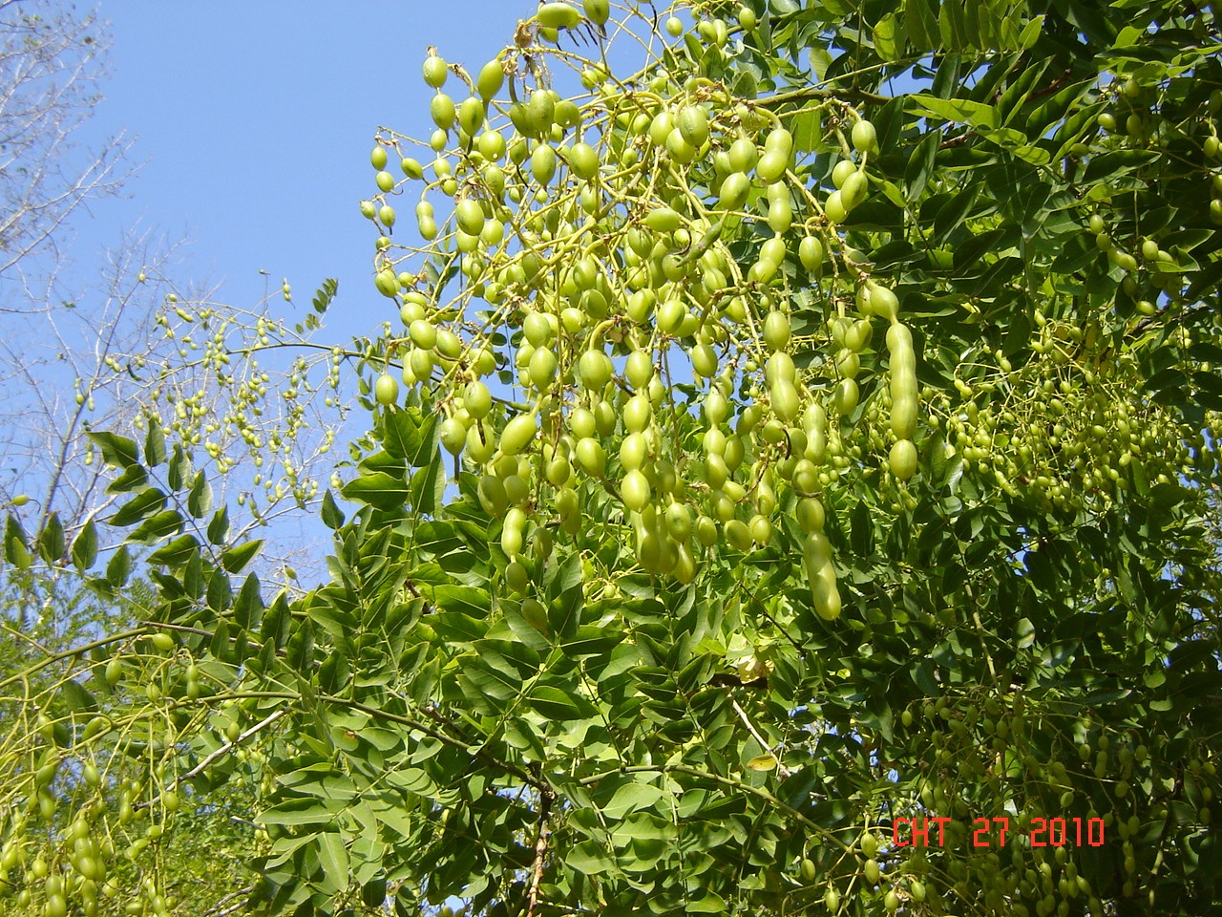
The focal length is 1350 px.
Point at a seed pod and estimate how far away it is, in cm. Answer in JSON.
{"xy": [821, 575], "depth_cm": 40.6}
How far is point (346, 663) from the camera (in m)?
0.545
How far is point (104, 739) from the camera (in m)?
0.545
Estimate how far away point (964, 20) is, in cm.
54.5
